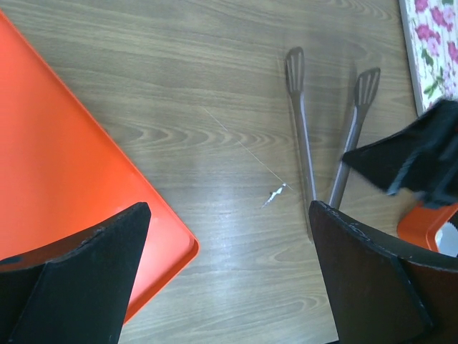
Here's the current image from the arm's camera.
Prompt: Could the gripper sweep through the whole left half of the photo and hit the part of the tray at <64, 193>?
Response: yes

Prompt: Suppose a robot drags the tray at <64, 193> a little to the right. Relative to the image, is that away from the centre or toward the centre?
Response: toward the centre

